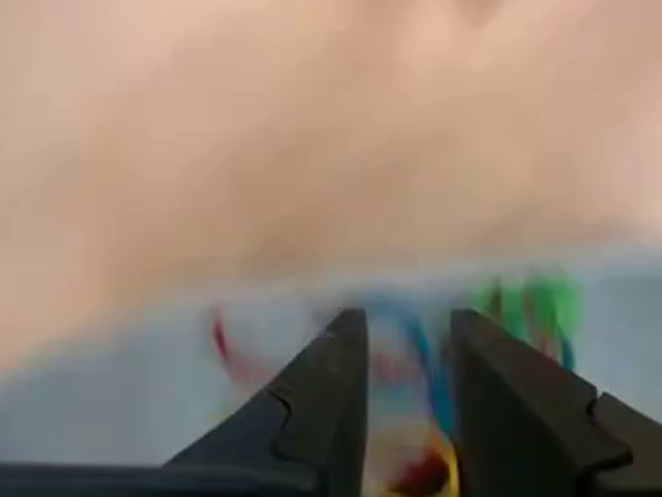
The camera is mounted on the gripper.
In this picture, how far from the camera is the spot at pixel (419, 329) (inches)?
Roughly 7.3 in.
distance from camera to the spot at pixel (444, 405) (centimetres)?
Roughly 18.9 cm from the viewpoint.
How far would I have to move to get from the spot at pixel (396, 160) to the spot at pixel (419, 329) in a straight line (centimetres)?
About 5.0 cm apart.
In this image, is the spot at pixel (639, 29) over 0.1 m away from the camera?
yes
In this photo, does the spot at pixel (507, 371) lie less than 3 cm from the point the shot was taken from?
no
